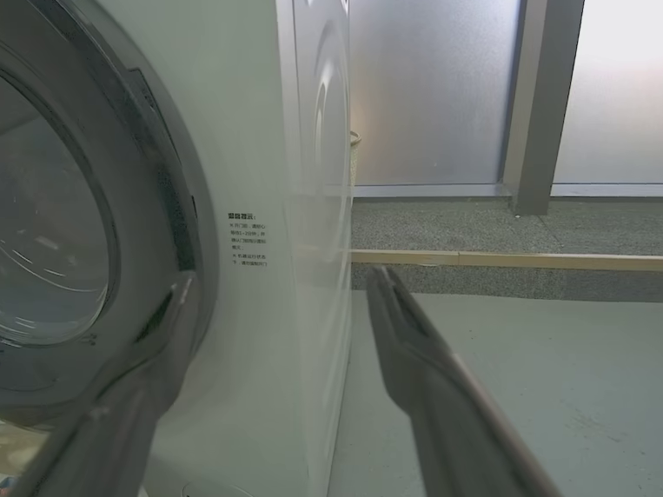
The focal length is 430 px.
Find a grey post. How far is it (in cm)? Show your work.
Location: (541, 57)
Edges: (517, 58), (574, 65)
Size in the image = √((574 - 517)² + (65 - 58)²) = 57 px
Actual size ≈ 13.1 cm
Distance = focal length × actual size / size in the image = 430 × 13.1 / 57 = 98.8 cm
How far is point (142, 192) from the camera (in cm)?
29.8
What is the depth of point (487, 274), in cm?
100.4
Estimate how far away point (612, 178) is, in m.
1.168
